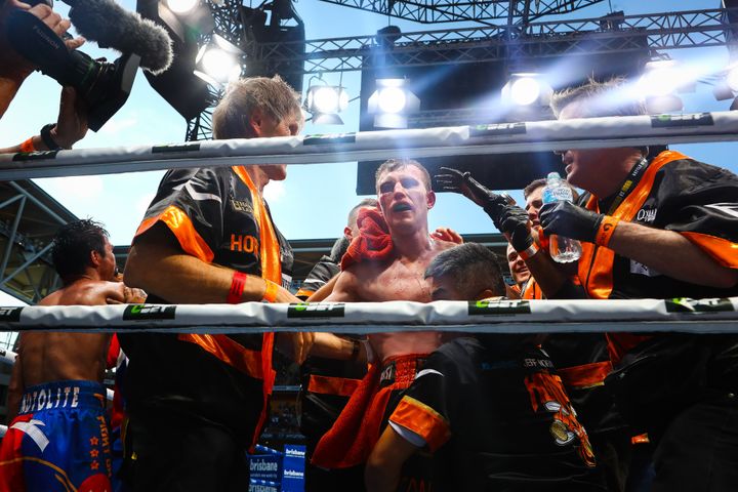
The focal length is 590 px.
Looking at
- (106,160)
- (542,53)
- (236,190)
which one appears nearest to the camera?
(106,160)

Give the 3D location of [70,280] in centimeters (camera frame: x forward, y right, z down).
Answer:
(332, -167, 19)

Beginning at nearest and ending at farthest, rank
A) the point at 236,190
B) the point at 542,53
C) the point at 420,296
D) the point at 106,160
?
1. the point at 106,160
2. the point at 236,190
3. the point at 420,296
4. the point at 542,53

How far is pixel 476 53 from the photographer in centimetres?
967

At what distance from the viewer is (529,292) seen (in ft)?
10.2

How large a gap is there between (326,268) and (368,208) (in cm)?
99

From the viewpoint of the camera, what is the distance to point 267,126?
2.10m

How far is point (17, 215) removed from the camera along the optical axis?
33.5 feet

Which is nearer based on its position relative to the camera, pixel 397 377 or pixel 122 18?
pixel 122 18

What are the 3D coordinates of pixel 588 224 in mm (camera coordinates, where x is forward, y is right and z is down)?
(1616, 599, -57)

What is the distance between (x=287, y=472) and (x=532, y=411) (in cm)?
405

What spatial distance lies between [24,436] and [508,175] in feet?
28.0

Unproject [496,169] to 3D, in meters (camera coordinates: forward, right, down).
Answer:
(10.02, 2.16, -1.29)

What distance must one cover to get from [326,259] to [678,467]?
268 cm

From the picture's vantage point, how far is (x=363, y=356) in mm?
2561

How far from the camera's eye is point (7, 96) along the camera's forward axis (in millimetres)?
1610

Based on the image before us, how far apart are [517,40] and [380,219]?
24.2 feet

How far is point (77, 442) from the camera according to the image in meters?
2.80

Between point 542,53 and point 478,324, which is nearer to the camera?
point 478,324

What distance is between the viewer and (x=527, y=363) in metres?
1.84

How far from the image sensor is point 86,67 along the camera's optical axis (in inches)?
59.4

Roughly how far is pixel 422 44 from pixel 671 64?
373cm

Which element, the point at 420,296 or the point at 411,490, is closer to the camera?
the point at 411,490
